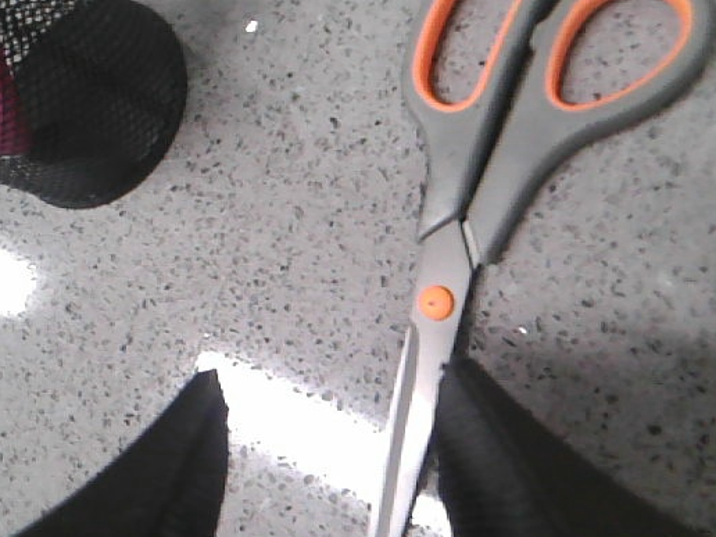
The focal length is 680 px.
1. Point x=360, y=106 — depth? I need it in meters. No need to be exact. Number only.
0.22
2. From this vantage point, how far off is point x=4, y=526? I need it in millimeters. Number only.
236
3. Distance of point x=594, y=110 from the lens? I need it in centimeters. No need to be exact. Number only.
18
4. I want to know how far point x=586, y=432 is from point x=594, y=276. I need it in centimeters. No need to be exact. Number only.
4
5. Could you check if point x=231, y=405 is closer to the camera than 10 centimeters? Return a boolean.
false
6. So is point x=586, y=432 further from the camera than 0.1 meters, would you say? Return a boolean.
true
